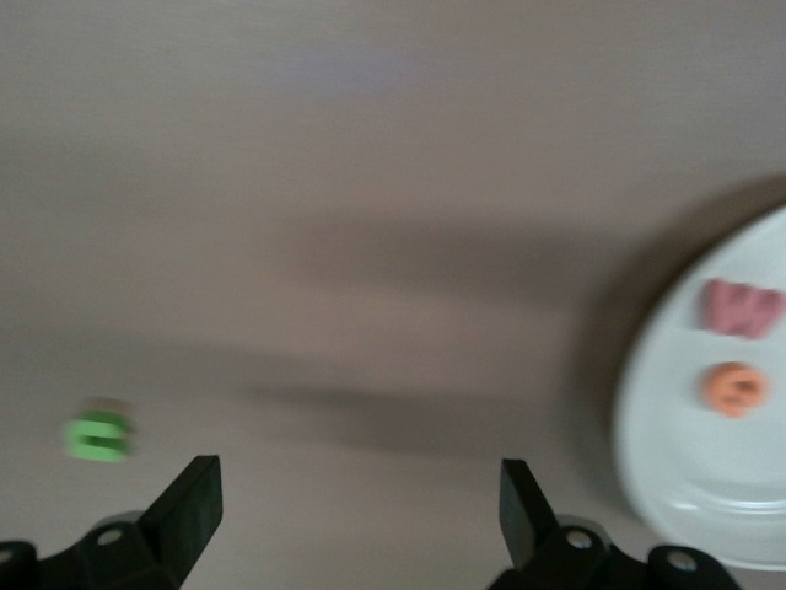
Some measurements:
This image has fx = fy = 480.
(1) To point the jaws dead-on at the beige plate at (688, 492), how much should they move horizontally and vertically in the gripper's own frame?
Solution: right 16.3 centimeters, down 5.0 centimeters
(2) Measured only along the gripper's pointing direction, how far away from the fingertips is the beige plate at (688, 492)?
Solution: 7.3 centimeters
